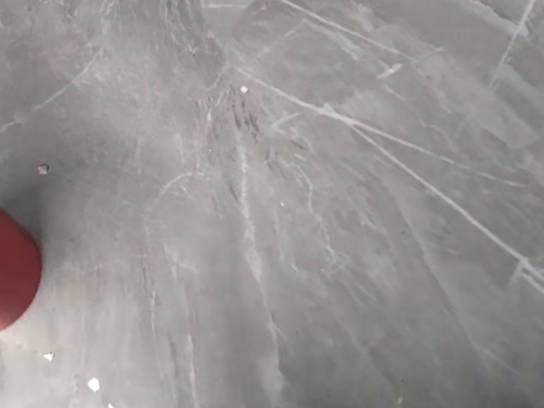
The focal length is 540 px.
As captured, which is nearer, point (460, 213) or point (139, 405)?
point (139, 405)

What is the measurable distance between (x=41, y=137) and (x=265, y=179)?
100 mm

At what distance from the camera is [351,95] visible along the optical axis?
0.241 metres

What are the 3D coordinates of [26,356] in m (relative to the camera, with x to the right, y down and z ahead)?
(-0.095, 0.056, 0.194)

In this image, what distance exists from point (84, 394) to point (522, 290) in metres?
0.161

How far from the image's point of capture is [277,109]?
0.778 ft

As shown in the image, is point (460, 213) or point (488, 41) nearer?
point (460, 213)

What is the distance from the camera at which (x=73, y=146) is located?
0.227 meters

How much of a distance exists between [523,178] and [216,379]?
0.133 m

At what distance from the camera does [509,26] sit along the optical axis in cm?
25.5

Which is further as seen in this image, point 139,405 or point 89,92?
point 89,92

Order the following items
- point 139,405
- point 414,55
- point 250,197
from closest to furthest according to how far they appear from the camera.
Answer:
point 139,405
point 250,197
point 414,55

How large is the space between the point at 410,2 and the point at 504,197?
0.289 ft

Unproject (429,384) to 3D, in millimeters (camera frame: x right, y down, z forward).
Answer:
(51, 59, 201)

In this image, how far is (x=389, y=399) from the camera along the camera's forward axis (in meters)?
0.199

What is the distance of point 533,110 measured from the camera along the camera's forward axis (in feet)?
0.790

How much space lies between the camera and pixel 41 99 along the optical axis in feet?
0.769

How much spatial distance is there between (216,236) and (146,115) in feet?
0.200

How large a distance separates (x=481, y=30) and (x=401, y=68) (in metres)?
0.035

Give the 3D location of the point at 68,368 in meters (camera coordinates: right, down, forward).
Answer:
(-0.078, 0.059, 0.194)

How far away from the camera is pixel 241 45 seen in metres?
0.248

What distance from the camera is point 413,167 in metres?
0.230

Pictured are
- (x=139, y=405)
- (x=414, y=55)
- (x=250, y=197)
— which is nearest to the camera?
(x=139, y=405)
